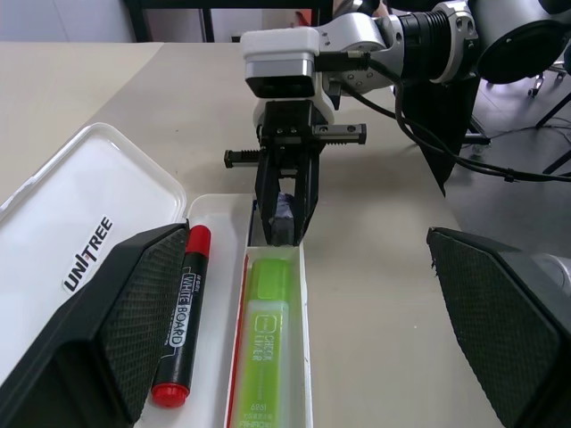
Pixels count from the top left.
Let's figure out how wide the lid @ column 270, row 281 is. Around 0.024 meters, I'd say.
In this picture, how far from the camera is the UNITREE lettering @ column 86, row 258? Roughly 0.188 meters.
